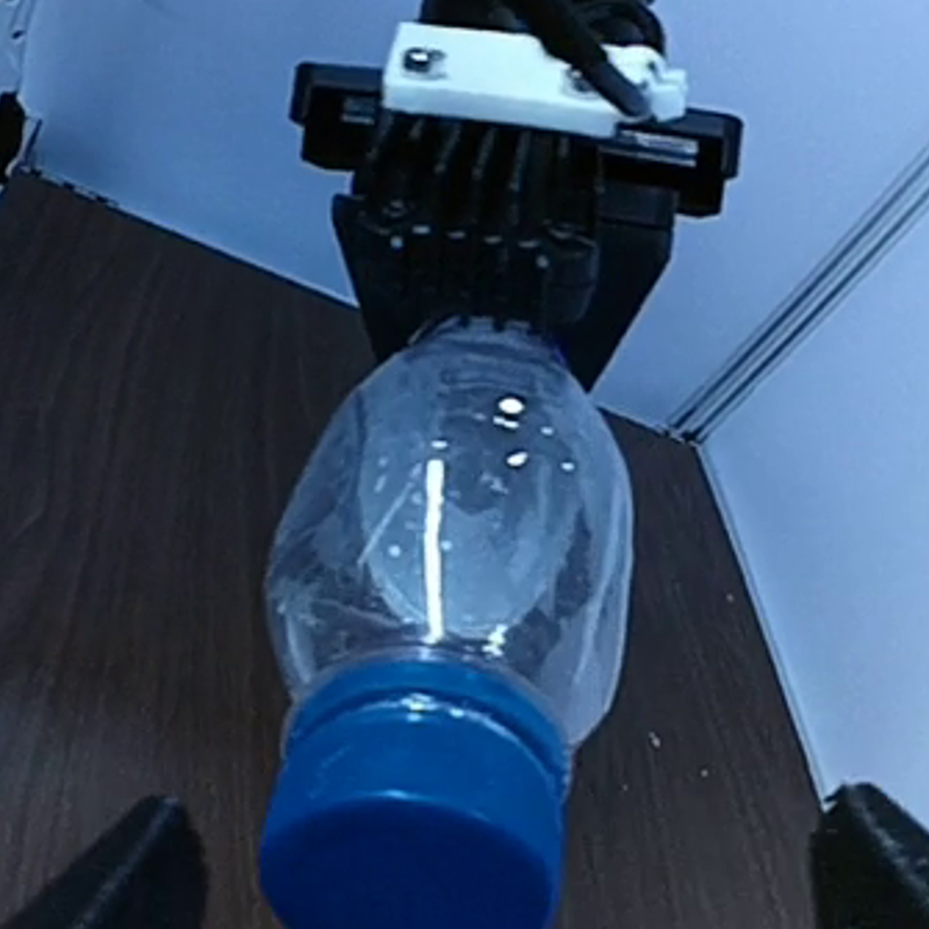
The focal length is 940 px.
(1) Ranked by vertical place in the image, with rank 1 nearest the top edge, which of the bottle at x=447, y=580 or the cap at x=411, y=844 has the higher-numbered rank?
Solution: the cap
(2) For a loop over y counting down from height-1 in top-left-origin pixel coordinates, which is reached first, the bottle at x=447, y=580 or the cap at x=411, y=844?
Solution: the cap
